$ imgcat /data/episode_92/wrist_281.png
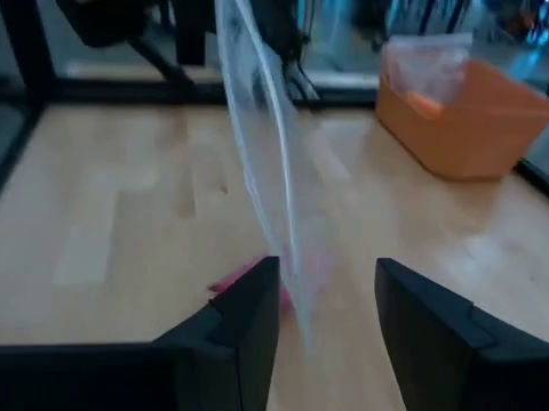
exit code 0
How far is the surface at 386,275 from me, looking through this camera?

~3.6 inches

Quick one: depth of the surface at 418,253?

~16.3 inches

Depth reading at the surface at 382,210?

~18.5 inches

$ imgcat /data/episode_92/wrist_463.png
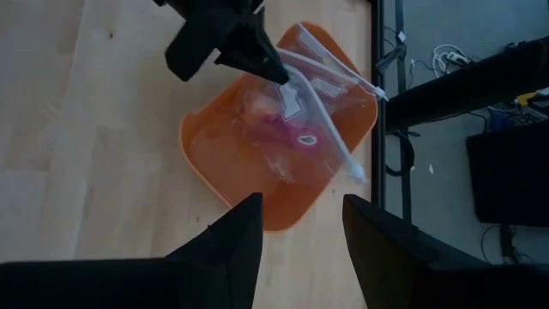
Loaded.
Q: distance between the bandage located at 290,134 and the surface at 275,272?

~8.9 inches

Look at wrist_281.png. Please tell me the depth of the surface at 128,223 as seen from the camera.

~16.1 inches

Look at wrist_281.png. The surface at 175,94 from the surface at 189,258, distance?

~14.4 inches

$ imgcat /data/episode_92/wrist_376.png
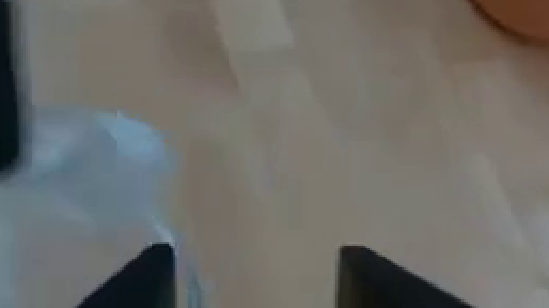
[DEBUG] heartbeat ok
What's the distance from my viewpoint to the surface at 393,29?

~17.2 inches

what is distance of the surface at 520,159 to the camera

~16.1 inches

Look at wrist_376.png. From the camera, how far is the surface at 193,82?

~14.8 inches

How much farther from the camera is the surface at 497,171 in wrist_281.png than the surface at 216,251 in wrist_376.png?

8.4 inches

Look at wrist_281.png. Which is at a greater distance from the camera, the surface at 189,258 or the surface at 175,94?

The surface at 175,94

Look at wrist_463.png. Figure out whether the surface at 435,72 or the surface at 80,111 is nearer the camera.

The surface at 80,111

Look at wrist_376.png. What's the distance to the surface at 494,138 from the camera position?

~16.2 inches

